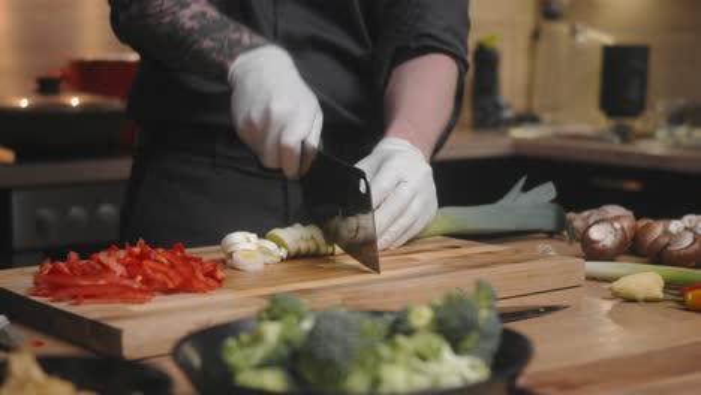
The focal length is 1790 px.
**Question:** Length of the brown mushroom at pixel column 599, row 216 (longest side)? (Unit: centimeters) A rough figure will do. Digits only.
**Answer:** 6

**Question:** Now find how far the white latex glove at pixel column 273, row 108 is from the brown mushroom at pixel column 599, row 216. (Unit: centimeters) A rough figure will do. Digits only.
**Answer:** 34

**Question:** i need the depth for the green leek at pixel column 502, row 214
(Unit: centimeters) A rough figure will do. Digits only.
**Answer:** 176

